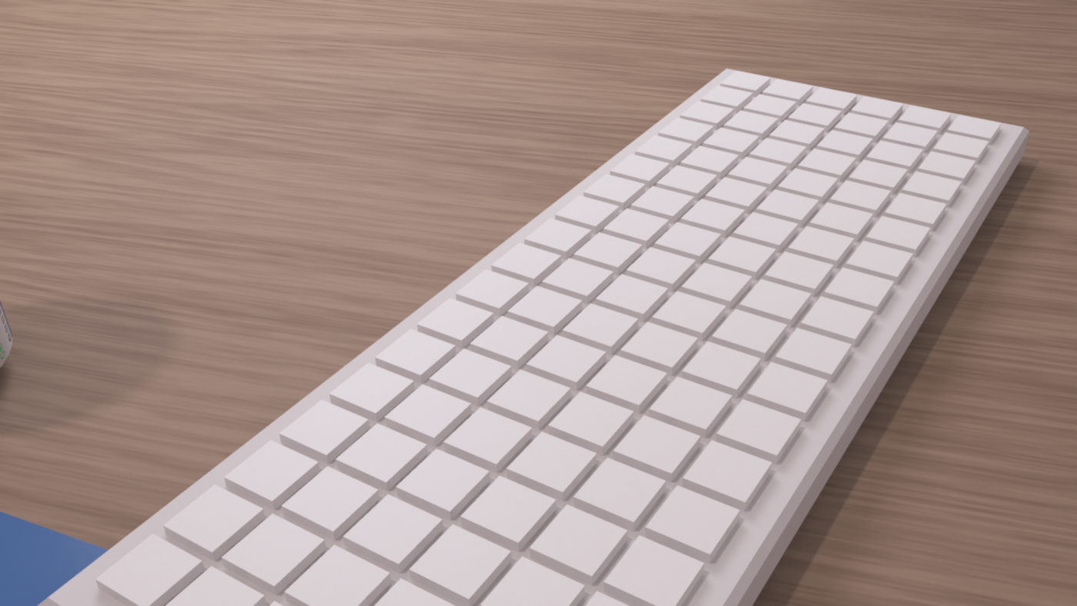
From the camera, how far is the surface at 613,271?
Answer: 34.3 centimetres.
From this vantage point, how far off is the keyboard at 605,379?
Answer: 29.3 centimetres.
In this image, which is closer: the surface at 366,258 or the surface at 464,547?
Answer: The surface at 464,547.
